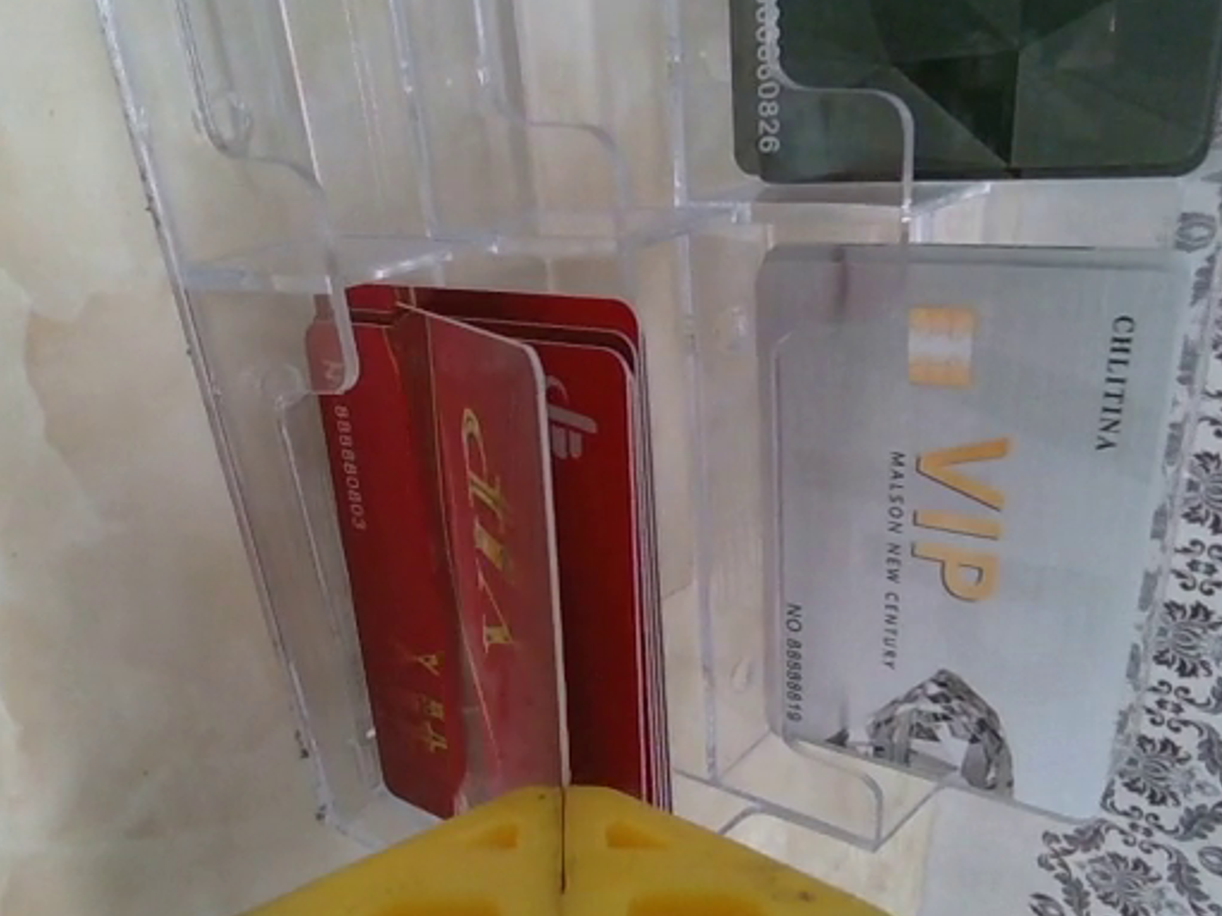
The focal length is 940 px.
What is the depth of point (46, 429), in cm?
11.6
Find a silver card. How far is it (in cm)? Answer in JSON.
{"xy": [967, 400], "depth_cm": 12.7}
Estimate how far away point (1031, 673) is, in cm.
13.9
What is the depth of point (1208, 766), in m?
0.357
